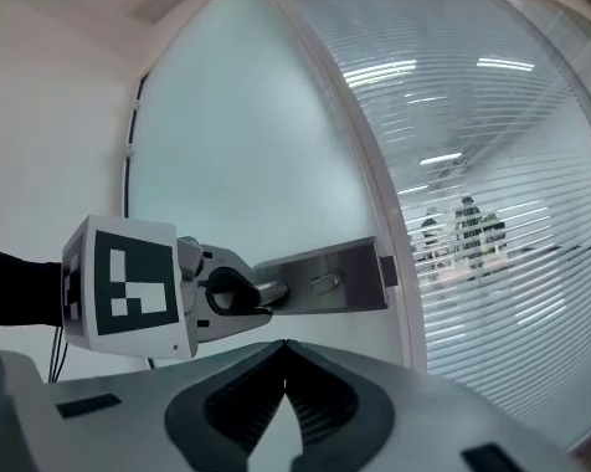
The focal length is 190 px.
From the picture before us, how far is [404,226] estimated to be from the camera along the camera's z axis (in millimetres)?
343

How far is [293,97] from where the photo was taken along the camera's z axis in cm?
47.1

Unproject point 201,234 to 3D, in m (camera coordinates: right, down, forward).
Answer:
(-0.282, -0.008, 0.527)

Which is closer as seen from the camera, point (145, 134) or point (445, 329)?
point (445, 329)

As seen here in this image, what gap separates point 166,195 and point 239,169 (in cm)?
32.2

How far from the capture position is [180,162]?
58.8cm

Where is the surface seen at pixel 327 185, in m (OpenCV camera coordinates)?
(0.073, -0.117, 0.427)

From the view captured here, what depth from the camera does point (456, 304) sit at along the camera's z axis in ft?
1.033

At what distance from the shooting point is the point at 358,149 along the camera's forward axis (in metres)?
0.378

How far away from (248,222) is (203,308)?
362 millimetres

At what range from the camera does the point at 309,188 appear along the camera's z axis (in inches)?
17.30

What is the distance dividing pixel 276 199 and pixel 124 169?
83.2 cm

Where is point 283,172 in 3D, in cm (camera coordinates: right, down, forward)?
(-2.9, -16.2, 46.3)

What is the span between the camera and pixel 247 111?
20.32 inches

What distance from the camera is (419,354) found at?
0.314 metres

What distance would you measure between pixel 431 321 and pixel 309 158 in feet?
1.513

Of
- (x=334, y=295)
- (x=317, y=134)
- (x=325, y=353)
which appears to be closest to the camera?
(x=325, y=353)

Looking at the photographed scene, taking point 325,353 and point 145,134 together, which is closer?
point 325,353

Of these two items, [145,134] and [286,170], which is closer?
[286,170]

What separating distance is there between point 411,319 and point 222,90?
88.8 centimetres

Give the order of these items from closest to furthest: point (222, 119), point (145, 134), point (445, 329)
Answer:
point (445, 329) → point (222, 119) → point (145, 134)

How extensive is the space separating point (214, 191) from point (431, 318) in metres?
0.643

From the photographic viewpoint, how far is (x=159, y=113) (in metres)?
0.691
